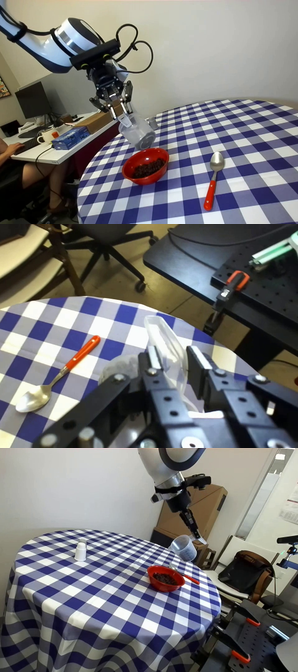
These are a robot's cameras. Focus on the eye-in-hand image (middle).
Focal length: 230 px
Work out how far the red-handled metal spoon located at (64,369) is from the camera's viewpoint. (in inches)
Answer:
16.6 in from the camera.
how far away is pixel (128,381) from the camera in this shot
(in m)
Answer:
0.118 m or so.
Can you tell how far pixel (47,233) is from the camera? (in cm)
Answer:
That's 96.3 cm.
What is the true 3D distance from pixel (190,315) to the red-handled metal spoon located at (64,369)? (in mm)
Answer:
Around 1088 mm.
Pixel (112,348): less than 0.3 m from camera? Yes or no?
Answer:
No.
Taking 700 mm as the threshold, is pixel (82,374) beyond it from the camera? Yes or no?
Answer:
No.
